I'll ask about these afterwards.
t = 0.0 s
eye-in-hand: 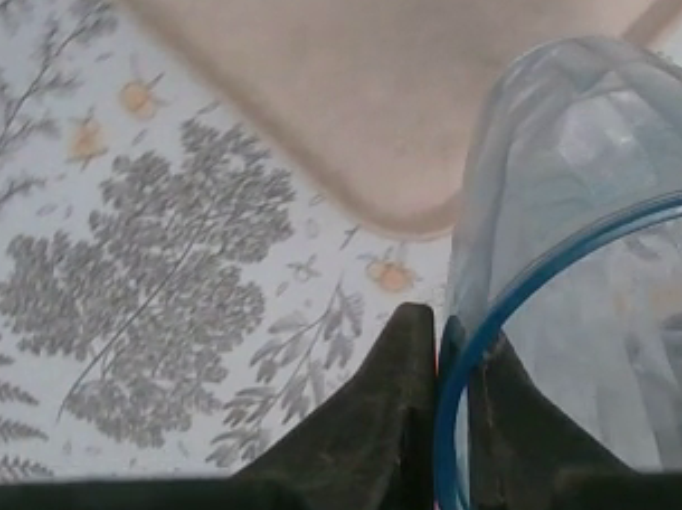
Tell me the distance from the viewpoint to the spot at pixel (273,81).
Around 32.4 centimeters.
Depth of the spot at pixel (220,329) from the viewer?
Approximately 37.2 centimeters.
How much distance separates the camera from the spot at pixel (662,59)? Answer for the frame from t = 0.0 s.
Somewhere near 29.4 centimeters.
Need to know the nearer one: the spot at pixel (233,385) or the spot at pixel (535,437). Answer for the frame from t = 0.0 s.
The spot at pixel (535,437) is closer to the camera.
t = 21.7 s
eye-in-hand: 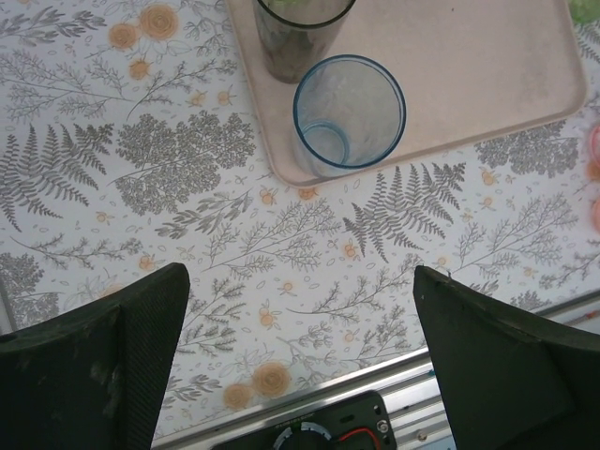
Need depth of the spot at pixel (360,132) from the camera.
It's about 36.2 centimeters away.
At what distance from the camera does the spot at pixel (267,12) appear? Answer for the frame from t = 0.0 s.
31.5 centimeters or so.
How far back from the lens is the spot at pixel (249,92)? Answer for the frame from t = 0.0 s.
32.7 centimeters.
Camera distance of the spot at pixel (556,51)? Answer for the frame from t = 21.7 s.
Roughly 42.9 centimeters.
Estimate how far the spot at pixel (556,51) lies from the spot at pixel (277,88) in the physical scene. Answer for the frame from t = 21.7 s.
approx 33.3 centimeters
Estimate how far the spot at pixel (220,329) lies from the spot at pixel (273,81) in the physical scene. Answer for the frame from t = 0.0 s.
Close to 10.9 centimeters.
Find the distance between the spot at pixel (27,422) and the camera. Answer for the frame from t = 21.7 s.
I'd estimate 6.5 centimeters.
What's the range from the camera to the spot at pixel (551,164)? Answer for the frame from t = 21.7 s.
Estimated at 43.2 centimeters.
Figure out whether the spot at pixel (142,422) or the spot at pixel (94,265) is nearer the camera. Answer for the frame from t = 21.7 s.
Should be the spot at pixel (142,422).
